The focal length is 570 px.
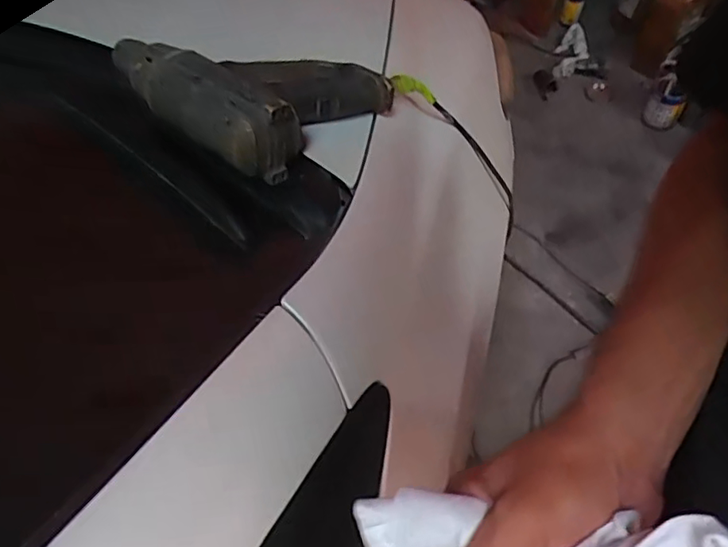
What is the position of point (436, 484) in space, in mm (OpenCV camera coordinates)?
(94, 273, 736)

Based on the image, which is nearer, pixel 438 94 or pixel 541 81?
pixel 438 94

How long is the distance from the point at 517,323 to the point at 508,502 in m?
1.31

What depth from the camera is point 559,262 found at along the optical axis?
64.71 inches

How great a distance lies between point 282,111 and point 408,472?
466mm

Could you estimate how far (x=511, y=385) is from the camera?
1469mm

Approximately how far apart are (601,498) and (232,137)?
15.06 inches

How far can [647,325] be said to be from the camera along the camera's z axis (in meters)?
0.31

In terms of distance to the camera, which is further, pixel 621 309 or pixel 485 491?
pixel 621 309

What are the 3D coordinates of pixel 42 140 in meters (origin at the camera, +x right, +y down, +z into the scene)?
(-0.282, -0.117, 0.500)

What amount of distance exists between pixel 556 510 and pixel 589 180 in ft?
5.32

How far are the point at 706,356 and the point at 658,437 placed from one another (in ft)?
0.19

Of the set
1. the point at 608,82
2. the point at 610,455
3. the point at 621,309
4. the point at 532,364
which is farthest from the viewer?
the point at 608,82

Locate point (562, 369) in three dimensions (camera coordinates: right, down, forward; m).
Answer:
(0.503, 0.243, 1.445)

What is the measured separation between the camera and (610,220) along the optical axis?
1707 mm

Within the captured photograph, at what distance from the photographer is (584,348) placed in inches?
58.45

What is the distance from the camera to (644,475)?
28.4 cm

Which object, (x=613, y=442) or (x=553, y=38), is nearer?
(x=613, y=442)

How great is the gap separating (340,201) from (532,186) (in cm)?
122.5

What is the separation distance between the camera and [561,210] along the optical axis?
5.477ft

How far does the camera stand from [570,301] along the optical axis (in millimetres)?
1598

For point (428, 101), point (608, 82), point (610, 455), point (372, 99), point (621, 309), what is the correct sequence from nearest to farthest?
point (610, 455) < point (621, 309) < point (372, 99) < point (428, 101) < point (608, 82)

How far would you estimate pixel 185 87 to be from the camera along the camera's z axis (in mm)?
511
